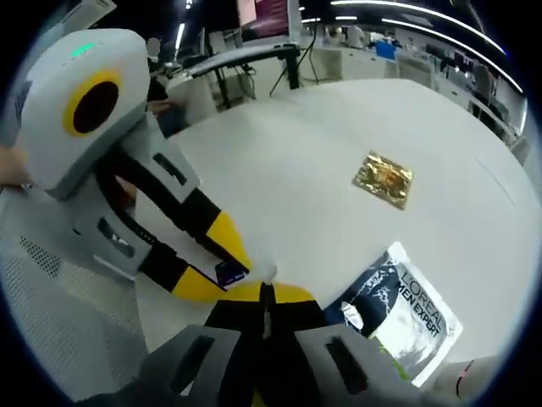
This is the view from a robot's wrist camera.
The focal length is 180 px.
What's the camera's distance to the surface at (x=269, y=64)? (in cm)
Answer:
168.5 centimeters
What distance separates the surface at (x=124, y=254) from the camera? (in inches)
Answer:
2.8 inches
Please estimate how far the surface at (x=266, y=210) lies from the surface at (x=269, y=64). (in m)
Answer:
2.262 meters
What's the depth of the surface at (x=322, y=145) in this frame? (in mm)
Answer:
224 millimeters
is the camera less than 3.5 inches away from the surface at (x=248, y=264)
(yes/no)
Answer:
no
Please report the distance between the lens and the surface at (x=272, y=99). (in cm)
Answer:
37.6 centimeters
